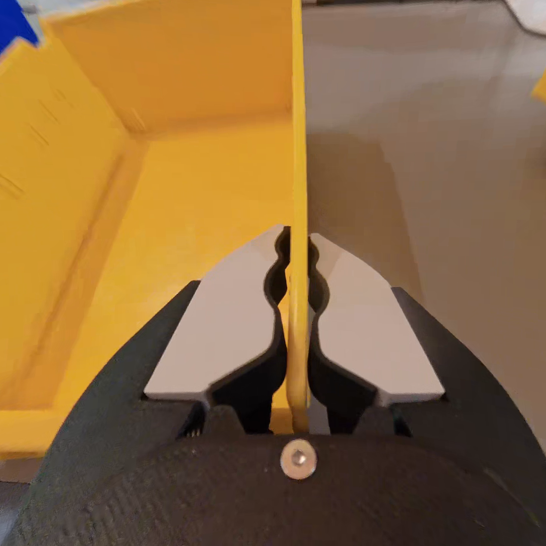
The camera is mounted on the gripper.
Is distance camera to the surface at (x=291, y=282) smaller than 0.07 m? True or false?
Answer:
false
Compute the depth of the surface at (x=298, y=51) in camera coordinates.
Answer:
0.16 m
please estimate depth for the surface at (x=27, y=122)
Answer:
0.23 m
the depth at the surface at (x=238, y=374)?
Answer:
0.07 m
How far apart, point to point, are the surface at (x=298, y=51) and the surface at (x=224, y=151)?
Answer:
0.13 m
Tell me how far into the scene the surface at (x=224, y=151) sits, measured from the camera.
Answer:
0.28 m
